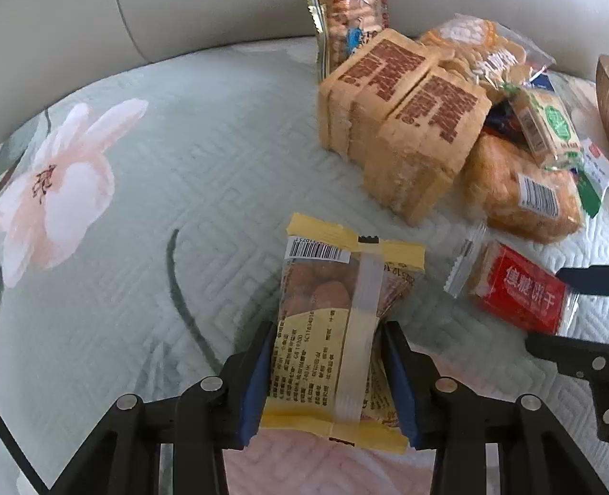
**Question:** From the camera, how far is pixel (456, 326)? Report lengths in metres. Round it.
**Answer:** 0.12 m

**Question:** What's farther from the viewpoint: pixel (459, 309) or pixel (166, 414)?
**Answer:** pixel (459, 309)

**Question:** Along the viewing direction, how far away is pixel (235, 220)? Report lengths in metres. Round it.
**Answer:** 0.15 m

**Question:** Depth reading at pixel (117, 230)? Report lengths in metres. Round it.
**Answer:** 0.15 m

